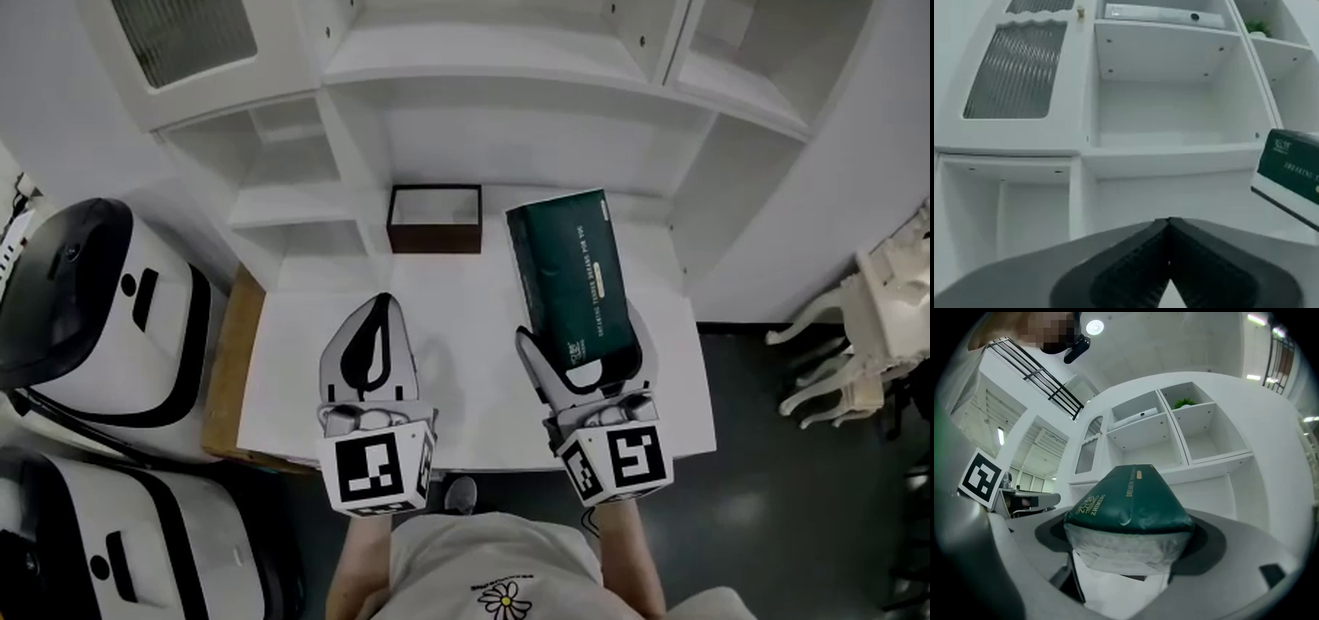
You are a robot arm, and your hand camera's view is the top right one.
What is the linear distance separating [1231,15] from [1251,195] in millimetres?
543

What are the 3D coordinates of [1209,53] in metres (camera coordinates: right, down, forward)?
(0.231, -0.282, 0.509)

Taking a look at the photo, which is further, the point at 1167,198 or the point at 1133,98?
the point at 1133,98

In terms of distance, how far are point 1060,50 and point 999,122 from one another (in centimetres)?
18.4

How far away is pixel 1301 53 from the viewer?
46.2cm

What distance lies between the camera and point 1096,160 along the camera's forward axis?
0.382 m

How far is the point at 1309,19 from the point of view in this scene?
2.865 feet

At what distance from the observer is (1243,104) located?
46.8cm

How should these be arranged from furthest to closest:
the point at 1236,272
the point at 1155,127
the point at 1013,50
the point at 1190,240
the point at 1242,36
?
the point at 1155,127 → the point at 1242,36 → the point at 1013,50 → the point at 1190,240 → the point at 1236,272

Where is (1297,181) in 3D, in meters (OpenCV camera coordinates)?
(0.148, 0.031, 0.150)

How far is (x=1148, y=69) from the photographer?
598mm

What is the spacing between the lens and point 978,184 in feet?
1.481

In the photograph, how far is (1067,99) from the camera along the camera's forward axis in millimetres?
358

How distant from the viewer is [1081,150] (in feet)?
1.138

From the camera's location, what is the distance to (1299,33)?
1.553 feet

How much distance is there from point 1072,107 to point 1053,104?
0.115ft

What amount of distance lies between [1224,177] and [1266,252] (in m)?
0.557

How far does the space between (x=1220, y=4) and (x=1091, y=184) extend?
0.655m

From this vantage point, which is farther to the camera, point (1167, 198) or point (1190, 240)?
point (1167, 198)

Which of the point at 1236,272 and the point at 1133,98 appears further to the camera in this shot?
the point at 1133,98

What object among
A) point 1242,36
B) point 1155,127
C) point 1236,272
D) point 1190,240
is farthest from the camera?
point 1155,127

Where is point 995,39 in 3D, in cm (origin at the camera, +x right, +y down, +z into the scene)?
(-31.1, -24.4, 40.3)

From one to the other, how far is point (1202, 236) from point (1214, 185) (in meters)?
0.525
